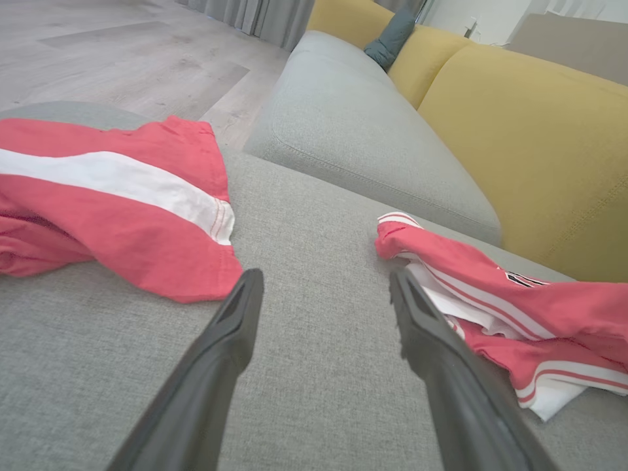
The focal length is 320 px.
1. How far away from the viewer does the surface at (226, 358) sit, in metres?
0.074 m
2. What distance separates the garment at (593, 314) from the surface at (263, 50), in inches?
122.8 in
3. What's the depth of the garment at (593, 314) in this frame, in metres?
0.232 m
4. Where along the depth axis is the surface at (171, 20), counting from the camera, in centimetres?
241.2 cm
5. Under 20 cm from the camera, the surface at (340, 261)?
no
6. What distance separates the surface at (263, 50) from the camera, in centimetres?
279.8 cm
